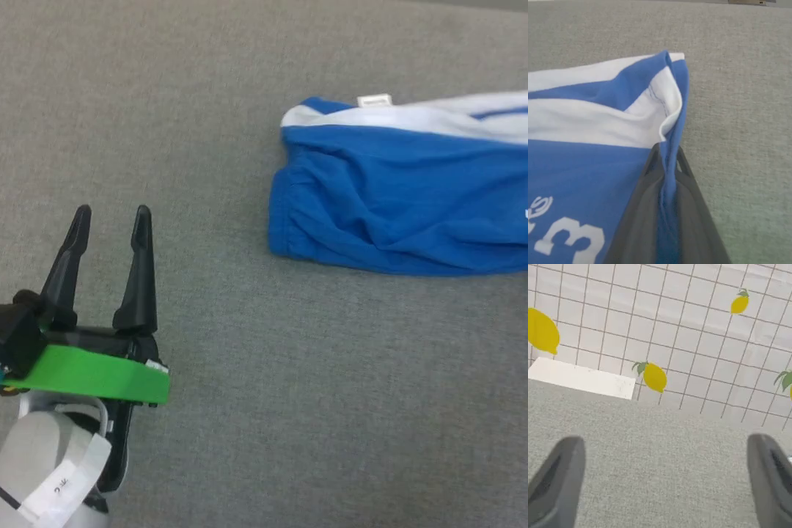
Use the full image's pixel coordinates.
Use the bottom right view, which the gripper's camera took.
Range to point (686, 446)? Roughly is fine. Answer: It's 34 cm away.
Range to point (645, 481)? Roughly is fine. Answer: It's 28 cm away.
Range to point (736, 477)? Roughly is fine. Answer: It's 31 cm away.
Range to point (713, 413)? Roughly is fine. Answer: It's 93 cm away.
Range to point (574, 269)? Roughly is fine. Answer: It's 80 cm away.
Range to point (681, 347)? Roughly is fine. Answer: It's 87 cm away.
